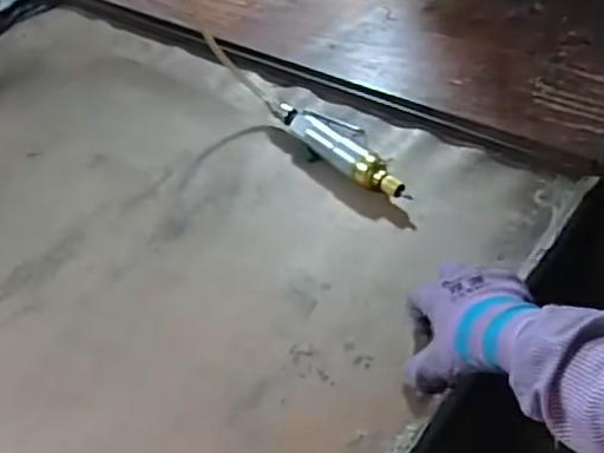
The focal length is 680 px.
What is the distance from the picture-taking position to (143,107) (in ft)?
3.130

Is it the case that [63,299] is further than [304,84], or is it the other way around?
[304,84]

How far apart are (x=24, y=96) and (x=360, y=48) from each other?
18.68 inches

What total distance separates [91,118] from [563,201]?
631 mm

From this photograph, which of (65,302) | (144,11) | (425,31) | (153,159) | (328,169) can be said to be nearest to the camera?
(65,302)

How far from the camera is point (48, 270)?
75.2 centimetres

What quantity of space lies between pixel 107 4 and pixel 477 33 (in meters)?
0.651

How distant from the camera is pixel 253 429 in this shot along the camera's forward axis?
577mm

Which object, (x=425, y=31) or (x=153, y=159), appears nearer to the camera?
(x=153, y=159)

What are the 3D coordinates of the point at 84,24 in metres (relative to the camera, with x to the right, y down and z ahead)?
(-0.370, -0.345, 1.172)

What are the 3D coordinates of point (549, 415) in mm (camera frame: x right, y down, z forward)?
(161, 123, 437)

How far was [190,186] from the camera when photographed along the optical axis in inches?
32.54

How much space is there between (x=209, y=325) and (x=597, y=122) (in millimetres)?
518

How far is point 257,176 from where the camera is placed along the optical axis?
825mm

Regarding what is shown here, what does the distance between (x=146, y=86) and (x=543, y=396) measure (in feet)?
2.444

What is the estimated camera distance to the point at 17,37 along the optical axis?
1.193m

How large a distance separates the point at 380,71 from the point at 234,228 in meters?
0.336

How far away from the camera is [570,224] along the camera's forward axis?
0.700 meters

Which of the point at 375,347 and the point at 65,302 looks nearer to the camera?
the point at 375,347

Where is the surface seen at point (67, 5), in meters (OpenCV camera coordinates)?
(-0.414, -0.392, 1.220)

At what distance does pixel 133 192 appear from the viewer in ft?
2.818

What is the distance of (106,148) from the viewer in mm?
913

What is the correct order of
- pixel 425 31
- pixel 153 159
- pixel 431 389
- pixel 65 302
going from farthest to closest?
pixel 425 31 → pixel 153 159 → pixel 65 302 → pixel 431 389
